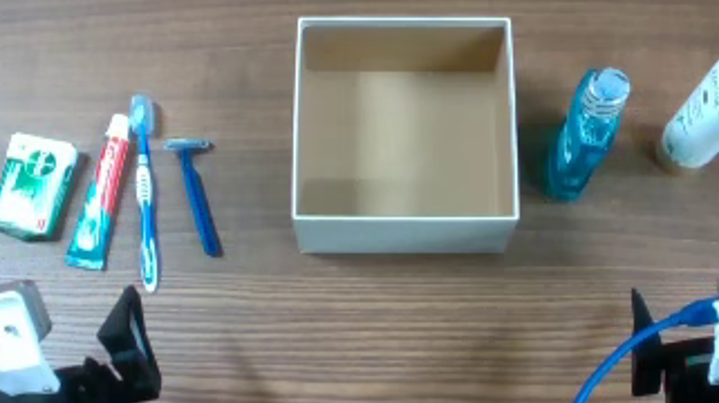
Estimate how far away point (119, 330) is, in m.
0.709
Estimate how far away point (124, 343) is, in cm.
71.5
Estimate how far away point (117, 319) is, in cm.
72.7
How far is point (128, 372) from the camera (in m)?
0.727
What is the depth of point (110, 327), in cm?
71.6
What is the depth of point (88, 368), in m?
0.693
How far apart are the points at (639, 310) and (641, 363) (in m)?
0.052
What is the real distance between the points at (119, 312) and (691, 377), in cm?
40.6
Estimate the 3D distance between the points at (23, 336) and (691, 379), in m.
0.499
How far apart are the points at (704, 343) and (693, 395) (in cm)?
3.9
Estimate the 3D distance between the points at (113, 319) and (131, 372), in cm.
4.0
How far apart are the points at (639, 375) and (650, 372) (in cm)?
0.8
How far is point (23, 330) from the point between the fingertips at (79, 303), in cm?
4.8
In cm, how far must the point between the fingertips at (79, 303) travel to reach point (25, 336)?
5.0
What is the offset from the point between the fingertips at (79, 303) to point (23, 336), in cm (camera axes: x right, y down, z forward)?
-4.3, 2.6, -0.1
